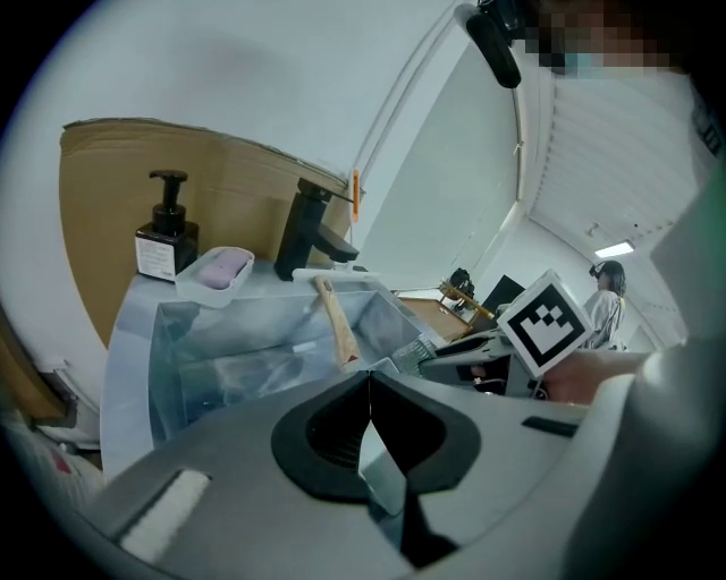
Depth to the faucet located at (313, 232), please. -> Roughly 9 inches.
Depth to the spot at (492, 239), please. -> Roughly 114 inches.
Depth to the spot at (263, 306), please. -> Roughly 9 inches.
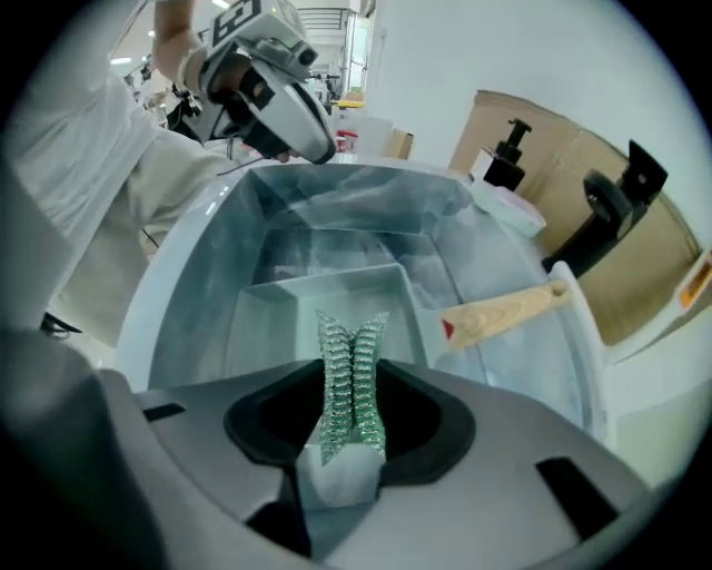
Depth to the spot at (287, 226), please. -> Roughly 11 inches.
Depth to the scrubber located at (349, 379), please. -> Roughly 4 inches.
Depth to the spot at (267, 217), please. -> Roughly 10 inches.
